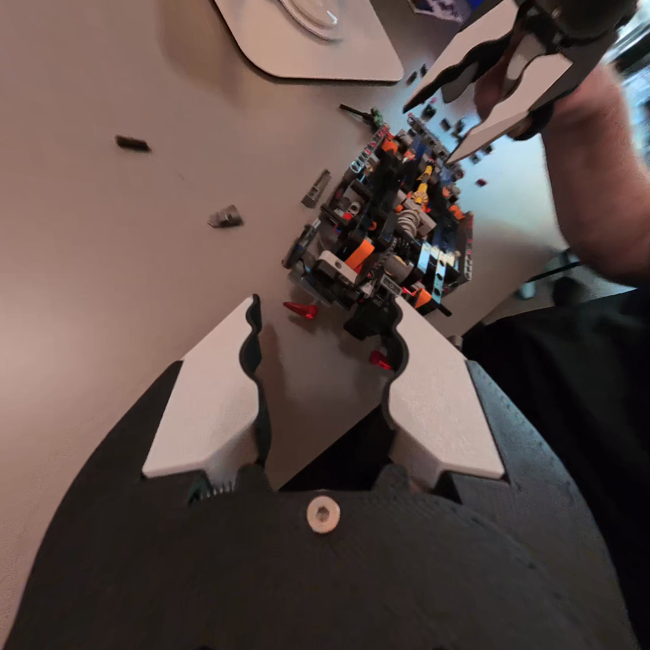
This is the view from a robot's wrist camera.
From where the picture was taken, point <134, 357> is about 15.4 centimetres away.
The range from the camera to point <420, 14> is 41.1 centimetres.
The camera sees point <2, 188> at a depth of 14.4 centimetres.
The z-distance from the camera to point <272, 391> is 18.7 centimetres.
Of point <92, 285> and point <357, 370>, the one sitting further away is point <357, 370>.
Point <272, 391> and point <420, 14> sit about 58.9 centimetres from each other.
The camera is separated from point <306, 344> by 20.6 centimetres.
